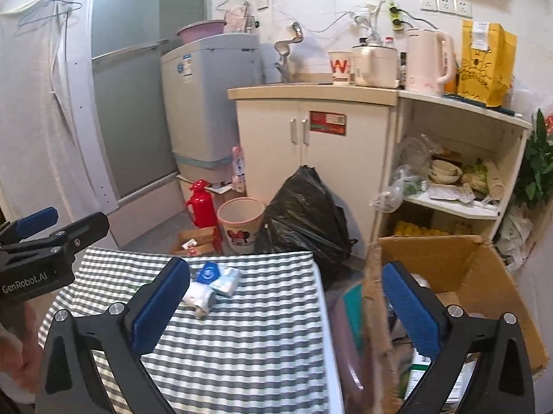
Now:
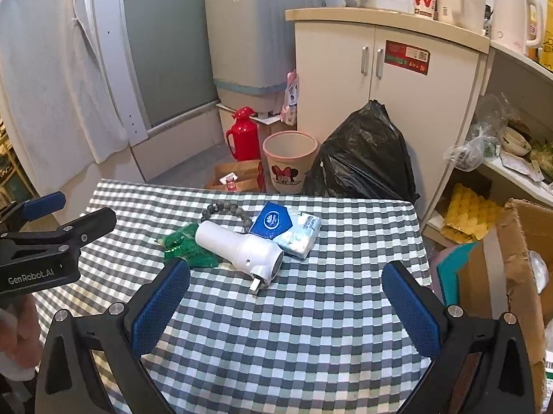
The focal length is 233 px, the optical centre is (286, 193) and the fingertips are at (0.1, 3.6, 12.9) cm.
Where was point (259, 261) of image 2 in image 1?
[198, 297]
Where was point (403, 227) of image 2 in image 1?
[301, 270]
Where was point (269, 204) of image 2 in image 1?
[207, 263]
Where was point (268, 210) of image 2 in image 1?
[206, 266]
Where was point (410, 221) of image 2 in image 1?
[307, 265]
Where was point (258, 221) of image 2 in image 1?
[200, 274]
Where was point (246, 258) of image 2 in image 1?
[190, 295]
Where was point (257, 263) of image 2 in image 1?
[197, 298]
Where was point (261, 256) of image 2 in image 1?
[199, 294]
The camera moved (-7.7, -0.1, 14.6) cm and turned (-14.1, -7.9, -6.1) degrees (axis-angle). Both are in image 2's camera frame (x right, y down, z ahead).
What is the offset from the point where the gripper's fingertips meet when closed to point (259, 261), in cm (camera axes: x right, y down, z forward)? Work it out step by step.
Same point in image 1: (198, 297)
Lens distortion: too large to triangulate
Depth: about 22.2 cm
Right of the camera: about -2.7 cm
Down from the camera: about 6.8 cm
Offset = (right, down, depth) - fingertips = (-2.7, 6.8, 22.2) - (0.1, 3.6, 12.9) = (-2.8, 3.2, 9.3) cm
Between the fingers? no
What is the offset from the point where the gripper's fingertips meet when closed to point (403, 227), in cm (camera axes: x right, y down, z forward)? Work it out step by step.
Same point in image 1: (301, 270)
Lens distortion: too large to triangulate
Depth: about 26.9 cm
Right of the camera: about 15.0 cm
Down from the camera: about 4.4 cm
Offset = (right, down, depth) - fingertips = (15.0, 4.4, 26.9) - (0.1, 3.6, 12.9) = (14.9, 0.8, 14.0) cm
Between the fingers? no
